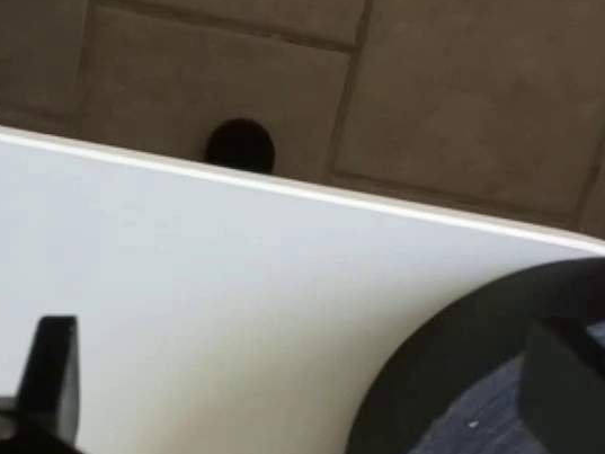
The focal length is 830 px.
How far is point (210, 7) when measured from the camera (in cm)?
101.4

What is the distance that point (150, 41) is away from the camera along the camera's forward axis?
1.01 metres

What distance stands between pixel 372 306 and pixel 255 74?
0.80 metres

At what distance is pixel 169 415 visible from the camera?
289 mm

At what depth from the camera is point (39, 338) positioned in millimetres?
139

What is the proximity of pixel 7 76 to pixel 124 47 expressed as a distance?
150 millimetres

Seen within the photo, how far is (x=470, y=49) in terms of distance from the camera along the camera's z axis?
1099 millimetres

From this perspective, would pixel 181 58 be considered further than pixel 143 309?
Yes

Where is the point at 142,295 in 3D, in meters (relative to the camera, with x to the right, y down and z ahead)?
(-0.054, 0.023, 0.276)

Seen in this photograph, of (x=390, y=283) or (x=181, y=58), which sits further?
(x=181, y=58)

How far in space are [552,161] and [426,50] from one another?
0.23 metres

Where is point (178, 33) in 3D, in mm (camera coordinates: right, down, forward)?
(-153, -238, 1014)

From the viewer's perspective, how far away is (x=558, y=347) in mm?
157

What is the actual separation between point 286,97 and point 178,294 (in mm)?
810

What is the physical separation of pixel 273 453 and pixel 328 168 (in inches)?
32.43

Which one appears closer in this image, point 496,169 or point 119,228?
point 119,228

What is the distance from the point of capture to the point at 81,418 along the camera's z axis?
0.934ft

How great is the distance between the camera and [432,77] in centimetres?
110.0

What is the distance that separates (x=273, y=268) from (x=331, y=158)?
2.724ft

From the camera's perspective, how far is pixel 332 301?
0.28m

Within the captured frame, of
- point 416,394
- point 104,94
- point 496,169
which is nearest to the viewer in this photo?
point 416,394

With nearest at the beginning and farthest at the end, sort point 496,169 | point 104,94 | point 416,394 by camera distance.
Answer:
1. point 416,394
2. point 104,94
3. point 496,169

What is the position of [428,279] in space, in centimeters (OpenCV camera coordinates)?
(4.0, 1.8, 28.7)
